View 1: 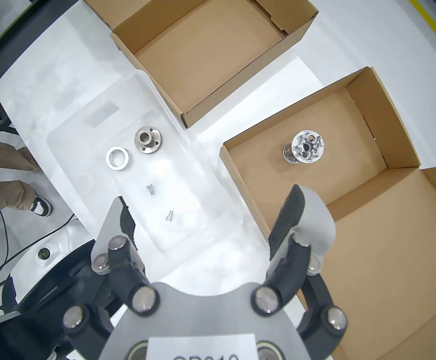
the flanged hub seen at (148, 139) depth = 33 centimeters
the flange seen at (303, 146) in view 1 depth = 29 centimeters
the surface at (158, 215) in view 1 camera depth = 35 centimeters
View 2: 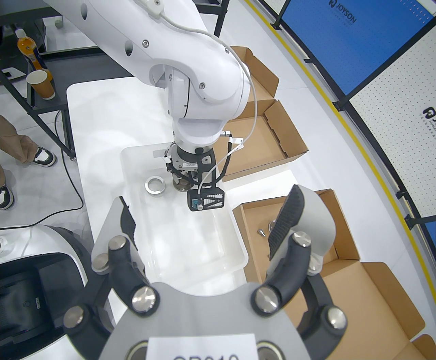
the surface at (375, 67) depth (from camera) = 137 centimeters
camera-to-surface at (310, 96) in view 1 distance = 29 centimeters
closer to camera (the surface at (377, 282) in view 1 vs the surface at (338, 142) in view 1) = the surface at (377, 282) in view 1
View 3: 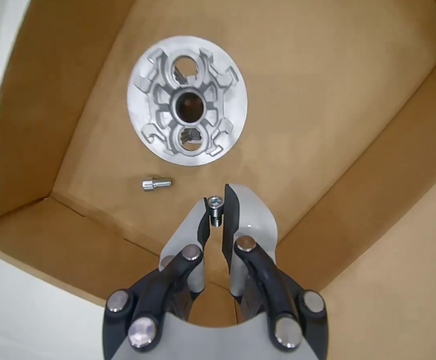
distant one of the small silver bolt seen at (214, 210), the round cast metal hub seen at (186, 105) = the small silver bolt
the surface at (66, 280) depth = 12 centimeters
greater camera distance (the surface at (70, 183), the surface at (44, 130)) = the surface at (70, 183)
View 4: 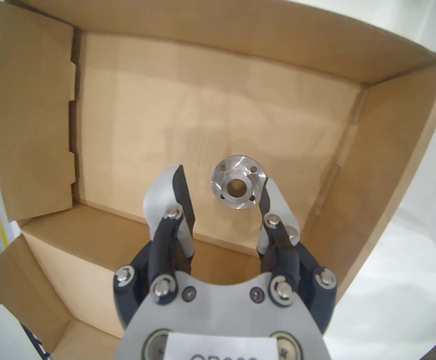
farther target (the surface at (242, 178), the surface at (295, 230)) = the surface at (242, 178)
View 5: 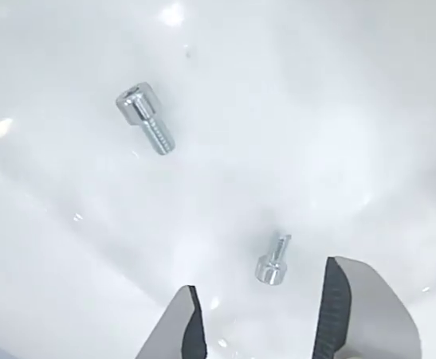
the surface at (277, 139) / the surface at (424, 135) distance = 5 centimeters
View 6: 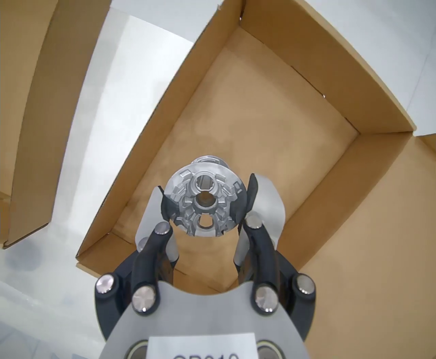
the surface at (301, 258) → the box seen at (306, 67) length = 21 centimeters
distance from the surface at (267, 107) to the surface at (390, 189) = 16 centimeters
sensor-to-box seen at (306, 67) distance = 17 centimeters
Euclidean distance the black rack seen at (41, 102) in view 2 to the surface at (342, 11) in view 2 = 248 centimeters
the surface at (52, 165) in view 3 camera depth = 15 centimeters
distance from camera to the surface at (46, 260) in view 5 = 19 centimeters
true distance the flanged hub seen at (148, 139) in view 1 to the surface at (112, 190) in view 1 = 13 centimeters
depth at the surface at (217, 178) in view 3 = 17 centimeters
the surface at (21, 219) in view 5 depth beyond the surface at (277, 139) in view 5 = 3 centimeters
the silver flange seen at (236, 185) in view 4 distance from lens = 16 centimeters
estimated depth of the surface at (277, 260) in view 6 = 7 centimeters
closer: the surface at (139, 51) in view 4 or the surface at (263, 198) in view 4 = the surface at (263, 198) in view 4
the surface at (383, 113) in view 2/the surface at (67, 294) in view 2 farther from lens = the surface at (383, 113) in view 2
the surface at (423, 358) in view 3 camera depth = 12 centimeters
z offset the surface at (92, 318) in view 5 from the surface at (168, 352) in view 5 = 11 centimeters
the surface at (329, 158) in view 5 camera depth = 15 centimeters
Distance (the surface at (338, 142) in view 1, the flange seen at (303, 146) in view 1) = 12 centimeters
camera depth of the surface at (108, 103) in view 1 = 27 centimeters
